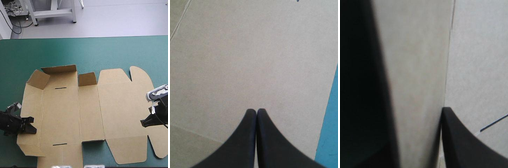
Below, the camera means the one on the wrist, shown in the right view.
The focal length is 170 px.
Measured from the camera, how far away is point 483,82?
0.169 metres

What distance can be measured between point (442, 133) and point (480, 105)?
0.087m

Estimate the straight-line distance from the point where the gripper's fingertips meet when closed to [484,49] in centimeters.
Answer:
7.9

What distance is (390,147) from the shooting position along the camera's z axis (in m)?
0.075

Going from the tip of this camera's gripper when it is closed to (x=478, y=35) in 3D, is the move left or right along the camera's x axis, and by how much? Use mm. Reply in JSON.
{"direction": "right", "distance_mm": 39}

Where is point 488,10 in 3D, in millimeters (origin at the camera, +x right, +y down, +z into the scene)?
(52, -59, 135)

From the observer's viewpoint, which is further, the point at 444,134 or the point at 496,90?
the point at 496,90

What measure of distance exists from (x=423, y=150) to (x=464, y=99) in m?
0.086

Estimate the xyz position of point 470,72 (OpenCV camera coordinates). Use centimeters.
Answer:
(4.1, -1.0, 15.1)

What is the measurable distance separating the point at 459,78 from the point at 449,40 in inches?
1.48

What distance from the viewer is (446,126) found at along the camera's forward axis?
94mm

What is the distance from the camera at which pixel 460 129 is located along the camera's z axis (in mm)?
87

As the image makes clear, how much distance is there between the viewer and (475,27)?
13.4 cm

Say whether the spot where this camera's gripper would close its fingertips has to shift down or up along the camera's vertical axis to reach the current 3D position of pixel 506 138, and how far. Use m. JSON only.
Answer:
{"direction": "down", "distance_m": 0.054}

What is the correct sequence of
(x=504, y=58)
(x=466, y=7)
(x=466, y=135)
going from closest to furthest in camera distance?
1. (x=466, y=135)
2. (x=466, y=7)
3. (x=504, y=58)

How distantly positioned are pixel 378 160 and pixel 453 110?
0.336 ft

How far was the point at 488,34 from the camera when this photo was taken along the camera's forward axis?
0.477ft

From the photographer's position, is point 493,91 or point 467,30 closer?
point 467,30

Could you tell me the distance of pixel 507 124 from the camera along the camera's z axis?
237 mm

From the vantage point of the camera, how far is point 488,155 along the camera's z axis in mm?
65

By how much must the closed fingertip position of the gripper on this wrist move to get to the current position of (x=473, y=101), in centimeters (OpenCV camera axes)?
(4.4, -0.8, 5.0)

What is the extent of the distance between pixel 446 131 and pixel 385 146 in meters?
0.033

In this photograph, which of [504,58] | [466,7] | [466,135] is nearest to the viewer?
[466,135]

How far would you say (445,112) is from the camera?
0.107 m

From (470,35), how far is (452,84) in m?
0.042

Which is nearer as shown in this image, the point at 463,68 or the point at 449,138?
the point at 449,138

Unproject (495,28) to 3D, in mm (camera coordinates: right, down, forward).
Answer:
(62, -49, 147)
